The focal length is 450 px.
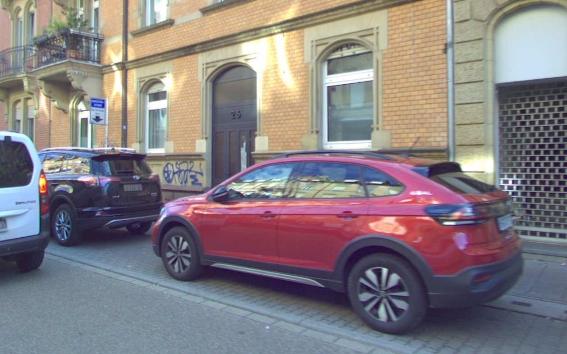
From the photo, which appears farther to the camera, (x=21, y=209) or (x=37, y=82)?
(x=37, y=82)

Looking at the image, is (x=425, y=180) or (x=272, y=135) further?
(x=272, y=135)

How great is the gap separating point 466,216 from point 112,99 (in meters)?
11.1

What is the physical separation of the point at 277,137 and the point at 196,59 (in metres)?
3.09

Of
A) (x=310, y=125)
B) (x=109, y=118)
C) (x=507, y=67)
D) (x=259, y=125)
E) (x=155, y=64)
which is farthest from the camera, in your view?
(x=109, y=118)

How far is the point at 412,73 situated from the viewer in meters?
7.72

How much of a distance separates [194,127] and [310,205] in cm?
700

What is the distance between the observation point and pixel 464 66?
23.8 feet

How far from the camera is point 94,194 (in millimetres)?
7011

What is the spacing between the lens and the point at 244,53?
979cm

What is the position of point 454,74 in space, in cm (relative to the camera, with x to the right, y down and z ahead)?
(261, -154, 730)

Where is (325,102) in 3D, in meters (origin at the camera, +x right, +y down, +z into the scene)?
(0.80, -1.42, 8.96)

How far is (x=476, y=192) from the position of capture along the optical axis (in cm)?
378

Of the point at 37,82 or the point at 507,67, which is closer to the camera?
the point at 507,67

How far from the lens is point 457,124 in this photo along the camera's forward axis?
7333 millimetres

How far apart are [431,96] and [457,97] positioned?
40cm

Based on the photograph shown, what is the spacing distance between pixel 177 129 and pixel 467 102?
6.68 meters

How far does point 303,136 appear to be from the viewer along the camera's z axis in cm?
899

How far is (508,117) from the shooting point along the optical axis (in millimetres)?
7625

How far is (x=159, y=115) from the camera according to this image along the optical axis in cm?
1244

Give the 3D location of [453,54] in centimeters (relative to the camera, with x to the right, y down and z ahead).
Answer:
(262, -186, 731)

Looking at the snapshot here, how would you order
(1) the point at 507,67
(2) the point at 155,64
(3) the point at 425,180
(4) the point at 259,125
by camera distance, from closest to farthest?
(3) the point at 425,180 → (1) the point at 507,67 → (4) the point at 259,125 → (2) the point at 155,64

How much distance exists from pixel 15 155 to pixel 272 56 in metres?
5.61
